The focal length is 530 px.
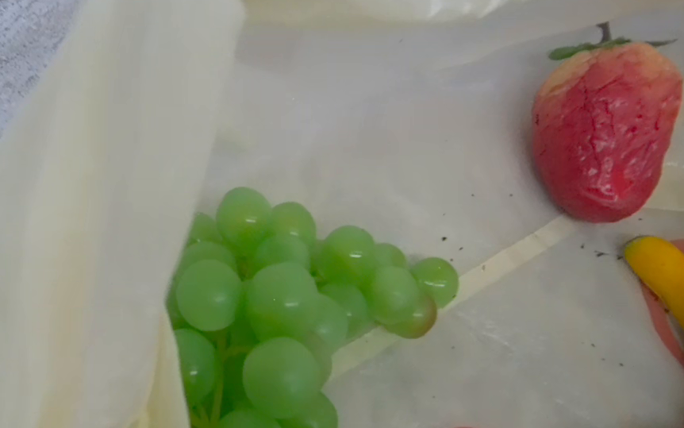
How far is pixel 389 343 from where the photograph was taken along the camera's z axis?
0.209 metres

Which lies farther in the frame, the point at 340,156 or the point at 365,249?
the point at 340,156

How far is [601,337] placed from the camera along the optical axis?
0.797 ft

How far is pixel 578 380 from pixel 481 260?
5.5 centimetres

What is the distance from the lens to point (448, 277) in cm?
21.2

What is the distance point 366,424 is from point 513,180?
0.436 feet

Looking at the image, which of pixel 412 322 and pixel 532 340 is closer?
pixel 412 322

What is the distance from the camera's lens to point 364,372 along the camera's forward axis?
0.200 meters

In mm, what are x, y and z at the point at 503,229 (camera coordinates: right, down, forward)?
(65, 8, 256)

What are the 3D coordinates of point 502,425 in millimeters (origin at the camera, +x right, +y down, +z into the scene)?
(56, 73, 209)

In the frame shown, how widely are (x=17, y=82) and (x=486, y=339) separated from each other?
223mm

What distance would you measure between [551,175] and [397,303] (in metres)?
0.118

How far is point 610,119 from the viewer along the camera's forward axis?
0.841ft

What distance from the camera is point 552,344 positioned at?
0.234m

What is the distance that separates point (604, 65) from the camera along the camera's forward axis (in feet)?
0.866

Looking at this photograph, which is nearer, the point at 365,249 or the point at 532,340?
the point at 365,249

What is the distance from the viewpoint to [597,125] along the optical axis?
25.8cm

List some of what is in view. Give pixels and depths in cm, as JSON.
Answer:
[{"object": "red strawberry", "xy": [605, 128], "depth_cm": 25.6}]
